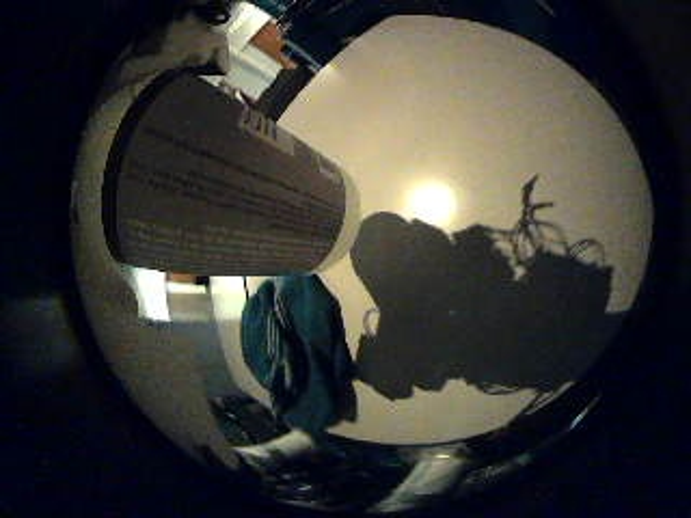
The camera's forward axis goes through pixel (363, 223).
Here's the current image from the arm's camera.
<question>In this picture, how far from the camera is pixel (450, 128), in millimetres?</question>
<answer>Roughly 150 millimetres.</answer>
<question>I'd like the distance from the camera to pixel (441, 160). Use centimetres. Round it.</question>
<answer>Roughly 15 centimetres.</answer>
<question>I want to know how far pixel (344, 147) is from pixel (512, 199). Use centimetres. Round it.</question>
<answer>Roughly 23 centimetres.</answer>
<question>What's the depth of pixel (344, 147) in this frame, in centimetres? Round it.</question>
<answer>Roughly 24 centimetres.</answer>
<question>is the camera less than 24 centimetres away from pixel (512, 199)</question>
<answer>Yes.</answer>
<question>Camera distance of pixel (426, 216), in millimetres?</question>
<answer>Roughly 150 millimetres.</answer>
